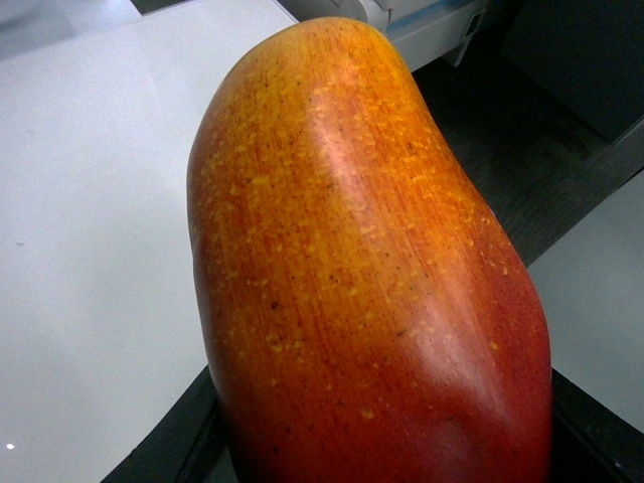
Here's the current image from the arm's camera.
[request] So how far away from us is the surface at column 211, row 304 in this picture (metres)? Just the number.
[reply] 0.067
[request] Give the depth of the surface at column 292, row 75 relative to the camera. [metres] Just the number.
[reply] 0.070
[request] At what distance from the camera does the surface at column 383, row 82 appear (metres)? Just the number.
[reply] 0.074
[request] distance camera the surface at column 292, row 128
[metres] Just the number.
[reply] 0.066
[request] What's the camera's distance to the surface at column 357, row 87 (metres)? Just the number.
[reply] 0.070
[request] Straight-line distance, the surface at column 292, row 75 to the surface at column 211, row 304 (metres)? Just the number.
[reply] 0.041
